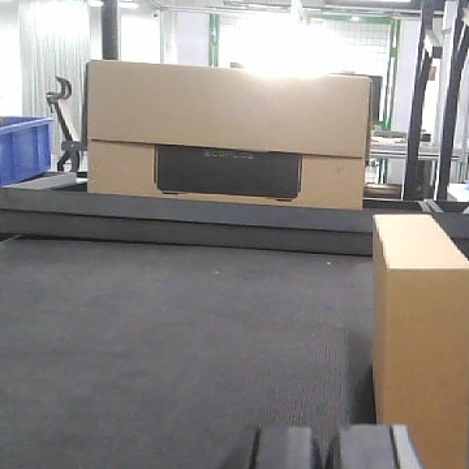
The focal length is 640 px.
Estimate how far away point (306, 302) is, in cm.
82.3
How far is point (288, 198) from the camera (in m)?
1.098
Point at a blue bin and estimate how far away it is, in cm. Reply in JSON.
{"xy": [12, 153], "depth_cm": 184.0}
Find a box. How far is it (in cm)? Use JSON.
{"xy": [201, 133], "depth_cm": 108.3}
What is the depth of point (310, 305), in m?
0.812
